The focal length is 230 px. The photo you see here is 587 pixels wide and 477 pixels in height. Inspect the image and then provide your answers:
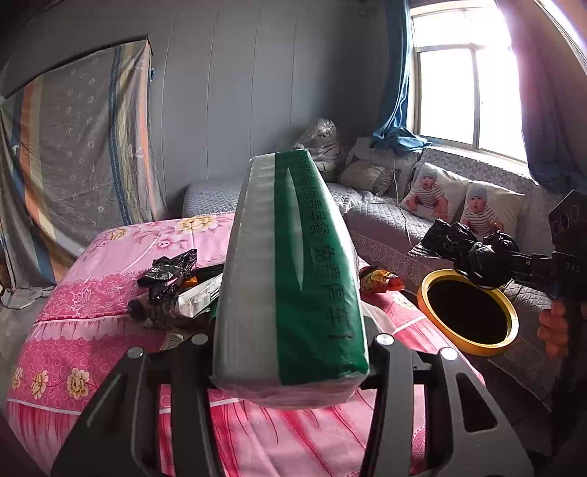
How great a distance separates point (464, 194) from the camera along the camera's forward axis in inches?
42.78

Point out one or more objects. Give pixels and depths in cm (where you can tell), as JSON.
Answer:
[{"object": "pink table", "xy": [92, 294]}, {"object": "black bag", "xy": [169, 272], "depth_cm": 26.3}, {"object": "white packet", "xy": [198, 297], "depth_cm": 20.6}, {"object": "bin", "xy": [433, 283], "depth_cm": 45.6}, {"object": "striped cloth", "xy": [73, 147]}, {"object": "grey sofa", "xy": [385, 224], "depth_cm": 108.9}]

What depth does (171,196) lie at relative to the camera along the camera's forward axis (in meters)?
1.765

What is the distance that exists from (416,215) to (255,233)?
1.411 m

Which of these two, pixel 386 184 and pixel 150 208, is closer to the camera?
pixel 150 208

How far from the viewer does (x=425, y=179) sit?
128.9 centimetres

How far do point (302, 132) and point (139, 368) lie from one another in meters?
2.316

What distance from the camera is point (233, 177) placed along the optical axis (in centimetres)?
197.1

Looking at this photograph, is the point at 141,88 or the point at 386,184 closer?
the point at 141,88

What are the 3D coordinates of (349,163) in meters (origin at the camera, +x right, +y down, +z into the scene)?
(0.542, -0.729, 2.072)

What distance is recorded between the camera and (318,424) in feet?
0.535

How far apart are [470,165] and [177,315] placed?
5.686ft

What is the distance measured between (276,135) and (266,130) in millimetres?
113

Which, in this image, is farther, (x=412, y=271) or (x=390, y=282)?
(x=412, y=271)

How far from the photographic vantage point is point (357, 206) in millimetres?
1339

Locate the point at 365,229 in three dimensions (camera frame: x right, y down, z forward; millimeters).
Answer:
(403, -49, 1212)

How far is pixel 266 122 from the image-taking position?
1.892 m

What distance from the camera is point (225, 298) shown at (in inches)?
3.02
